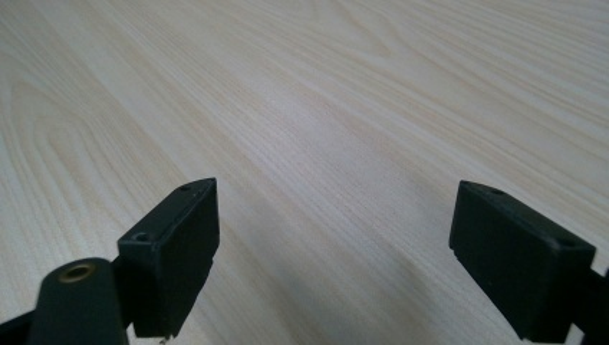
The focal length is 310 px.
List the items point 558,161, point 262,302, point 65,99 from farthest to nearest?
1. point 65,99
2. point 558,161
3. point 262,302

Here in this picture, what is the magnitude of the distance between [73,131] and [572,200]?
24.2 centimetres

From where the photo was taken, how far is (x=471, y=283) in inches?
4.61

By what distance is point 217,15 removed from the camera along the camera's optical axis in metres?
0.212

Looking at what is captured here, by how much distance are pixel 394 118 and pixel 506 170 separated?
5.6 centimetres

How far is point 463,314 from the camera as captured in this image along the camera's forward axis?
11.2 cm

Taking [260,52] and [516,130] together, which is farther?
[260,52]

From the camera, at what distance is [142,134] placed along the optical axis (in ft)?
0.532

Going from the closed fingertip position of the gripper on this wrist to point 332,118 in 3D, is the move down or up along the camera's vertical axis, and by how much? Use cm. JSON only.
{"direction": "up", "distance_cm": 3.4}

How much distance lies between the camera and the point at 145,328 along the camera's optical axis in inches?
2.60

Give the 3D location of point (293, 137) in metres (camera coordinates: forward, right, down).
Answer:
(0.156, -0.005, -0.017)

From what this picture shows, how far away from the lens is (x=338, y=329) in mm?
112

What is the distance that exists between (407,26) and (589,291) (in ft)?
0.581

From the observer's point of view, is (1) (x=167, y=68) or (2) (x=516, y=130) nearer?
(2) (x=516, y=130)

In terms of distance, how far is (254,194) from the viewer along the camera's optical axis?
141mm

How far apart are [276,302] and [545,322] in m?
0.083

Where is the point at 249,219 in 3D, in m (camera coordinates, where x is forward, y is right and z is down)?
(0.136, -0.024, 0.020)

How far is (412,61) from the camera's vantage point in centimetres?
17.9

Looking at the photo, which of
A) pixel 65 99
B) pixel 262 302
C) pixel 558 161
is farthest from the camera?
pixel 65 99

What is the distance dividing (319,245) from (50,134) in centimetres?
15.5

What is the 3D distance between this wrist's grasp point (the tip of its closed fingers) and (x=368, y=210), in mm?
31

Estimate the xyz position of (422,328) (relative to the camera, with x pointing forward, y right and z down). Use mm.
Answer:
(110, 42, 56)

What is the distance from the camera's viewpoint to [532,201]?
13.2 centimetres

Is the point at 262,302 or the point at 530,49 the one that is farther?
the point at 530,49

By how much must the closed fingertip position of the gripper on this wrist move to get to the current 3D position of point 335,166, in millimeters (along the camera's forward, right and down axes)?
(34, 6, -9)

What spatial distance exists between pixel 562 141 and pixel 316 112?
0.118 metres

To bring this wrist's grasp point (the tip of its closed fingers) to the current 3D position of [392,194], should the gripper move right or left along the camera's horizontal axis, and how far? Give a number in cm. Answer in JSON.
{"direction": "right", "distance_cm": 3.0}
